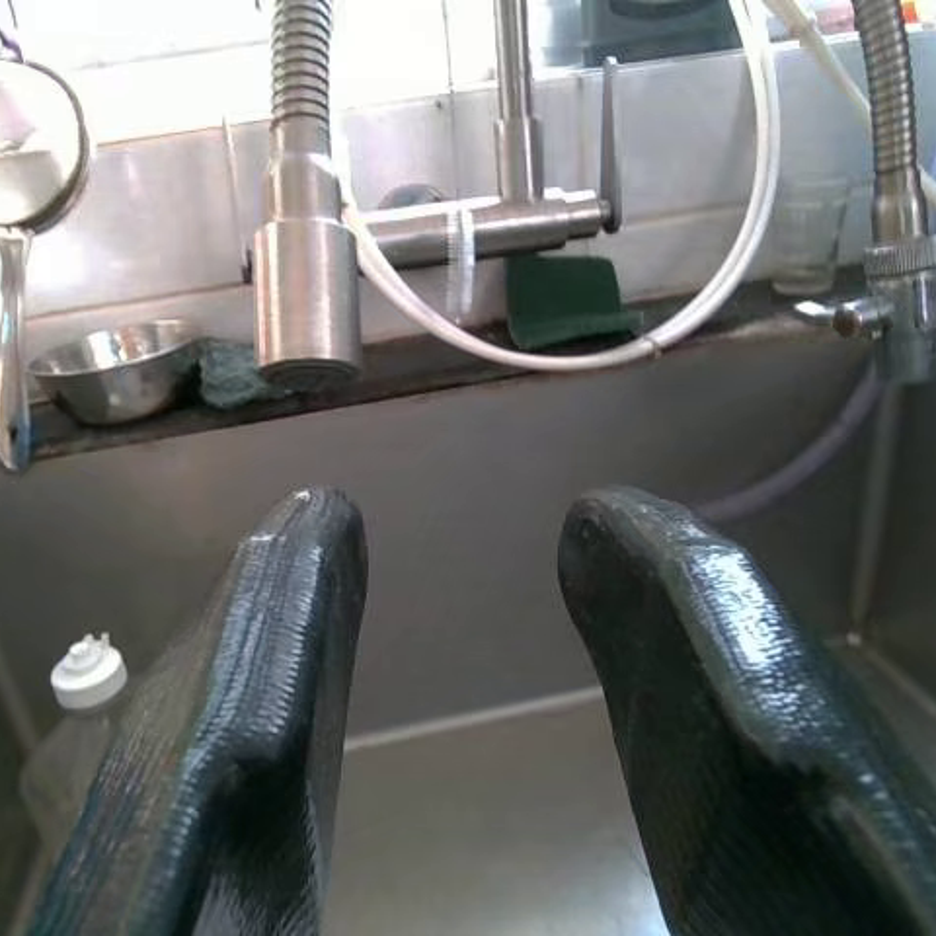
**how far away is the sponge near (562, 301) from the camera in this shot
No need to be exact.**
Approximately 43cm

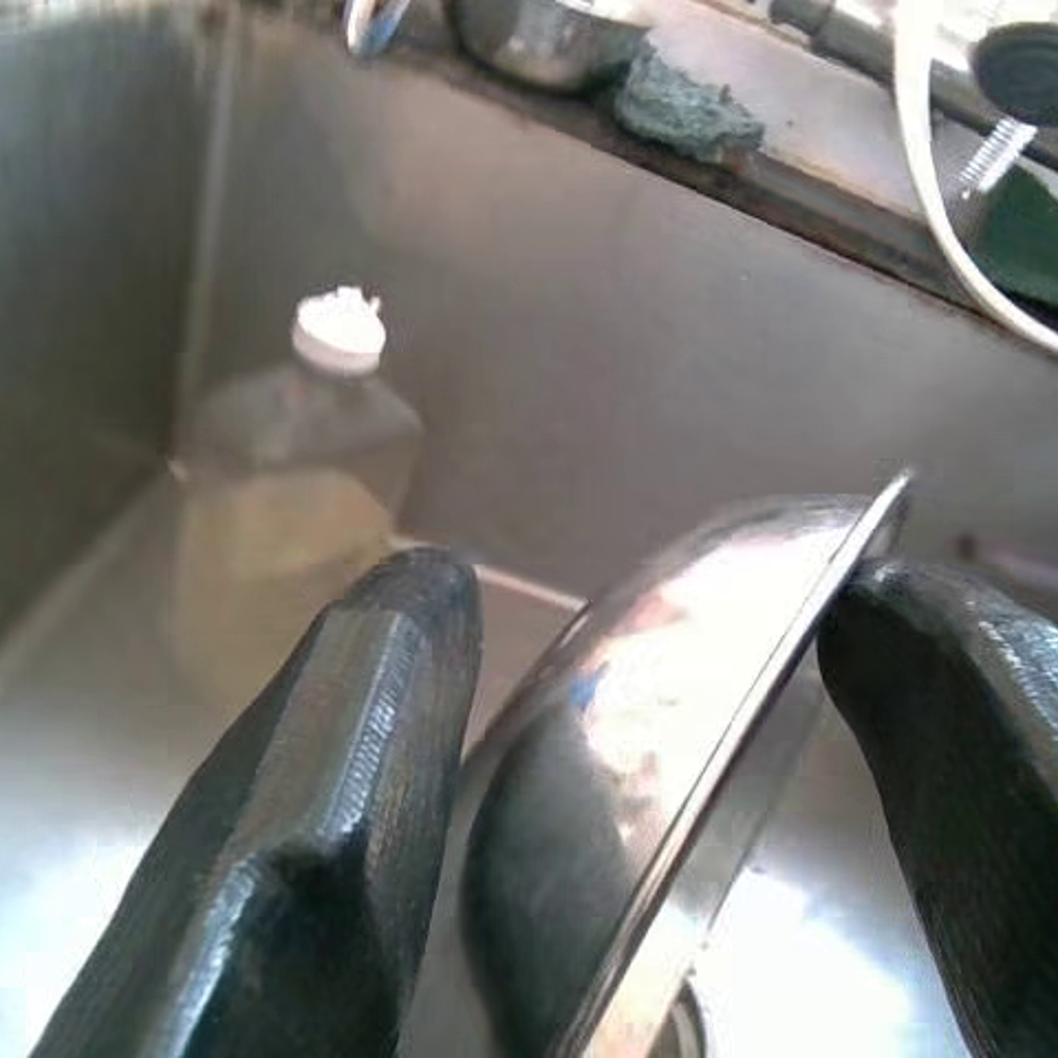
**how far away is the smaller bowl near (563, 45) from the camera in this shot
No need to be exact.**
Approximately 33cm

